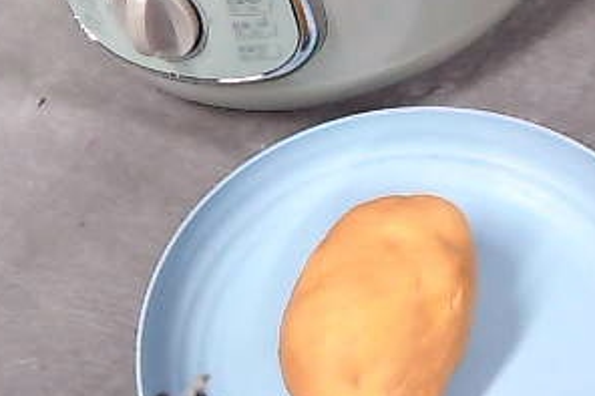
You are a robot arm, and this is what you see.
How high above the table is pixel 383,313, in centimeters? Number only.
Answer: 6.0
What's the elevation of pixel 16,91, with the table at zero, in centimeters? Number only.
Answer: 0.0
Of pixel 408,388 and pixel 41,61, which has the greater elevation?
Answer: pixel 408,388
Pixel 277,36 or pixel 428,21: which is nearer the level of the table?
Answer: pixel 428,21
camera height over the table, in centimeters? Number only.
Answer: 32.8
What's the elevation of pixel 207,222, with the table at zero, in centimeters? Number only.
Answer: 2.0
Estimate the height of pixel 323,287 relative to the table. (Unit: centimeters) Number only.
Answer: 5.8
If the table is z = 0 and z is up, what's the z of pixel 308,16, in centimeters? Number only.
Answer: 8.0
